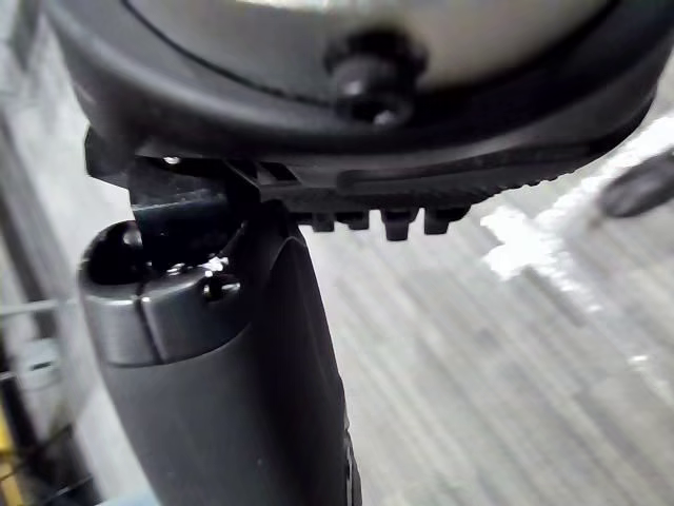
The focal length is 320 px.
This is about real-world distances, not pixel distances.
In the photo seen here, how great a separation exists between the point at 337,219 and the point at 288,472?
6.3 centimetres

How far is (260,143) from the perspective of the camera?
0.160ft

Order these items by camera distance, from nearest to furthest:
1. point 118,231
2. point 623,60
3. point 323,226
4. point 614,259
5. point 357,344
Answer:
point 623,60
point 118,231
point 323,226
point 614,259
point 357,344

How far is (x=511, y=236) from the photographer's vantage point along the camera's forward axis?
60.6 centimetres

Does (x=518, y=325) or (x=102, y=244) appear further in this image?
(x=518, y=325)

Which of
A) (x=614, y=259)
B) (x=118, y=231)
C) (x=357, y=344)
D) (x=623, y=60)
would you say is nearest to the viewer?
(x=623, y=60)

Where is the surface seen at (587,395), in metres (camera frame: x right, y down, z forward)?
(0.467, 0.264, 0.613)

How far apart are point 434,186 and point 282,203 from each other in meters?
0.034

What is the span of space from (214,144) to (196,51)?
0.49 inches

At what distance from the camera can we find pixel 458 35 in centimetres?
4.2

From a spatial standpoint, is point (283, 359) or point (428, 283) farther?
point (428, 283)

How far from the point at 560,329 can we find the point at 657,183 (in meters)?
0.286

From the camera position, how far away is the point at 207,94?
45 millimetres

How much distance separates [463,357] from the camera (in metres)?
0.704

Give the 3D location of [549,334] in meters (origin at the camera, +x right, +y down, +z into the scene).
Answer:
(0.396, 0.148, 0.618)

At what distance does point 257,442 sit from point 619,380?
763 millimetres

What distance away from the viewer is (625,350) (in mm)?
570

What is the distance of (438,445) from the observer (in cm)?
78.3

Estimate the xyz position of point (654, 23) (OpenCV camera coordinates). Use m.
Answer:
(0.041, -0.031, 0.040)

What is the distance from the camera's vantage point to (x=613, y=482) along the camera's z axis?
0.624 metres

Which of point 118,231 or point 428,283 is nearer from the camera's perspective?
point 118,231

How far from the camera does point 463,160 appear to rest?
5.6 cm

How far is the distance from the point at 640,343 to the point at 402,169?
732 millimetres
